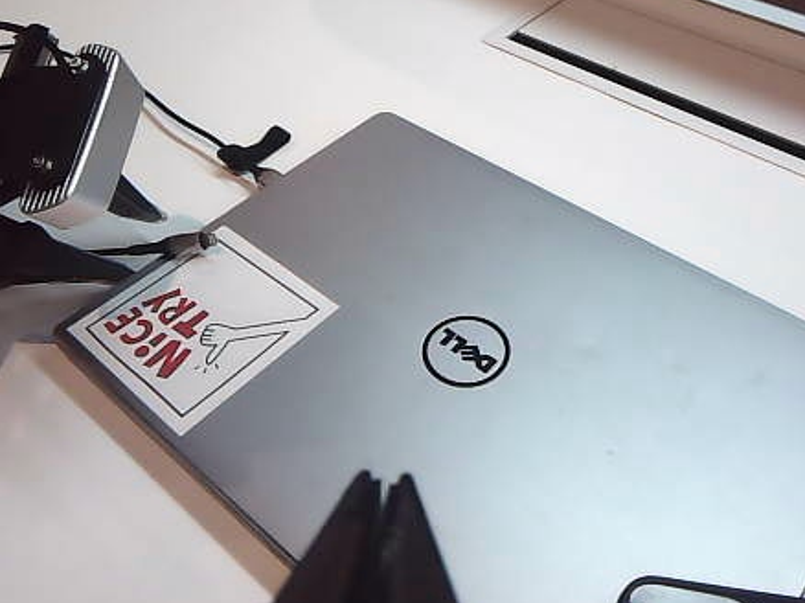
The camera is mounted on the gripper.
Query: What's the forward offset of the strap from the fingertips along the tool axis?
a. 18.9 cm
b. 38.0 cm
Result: b.
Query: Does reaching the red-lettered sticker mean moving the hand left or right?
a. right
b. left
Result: b.
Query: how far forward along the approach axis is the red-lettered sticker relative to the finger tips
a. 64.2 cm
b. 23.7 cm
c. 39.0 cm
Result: b.
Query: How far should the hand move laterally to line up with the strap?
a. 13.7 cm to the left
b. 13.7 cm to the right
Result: a.
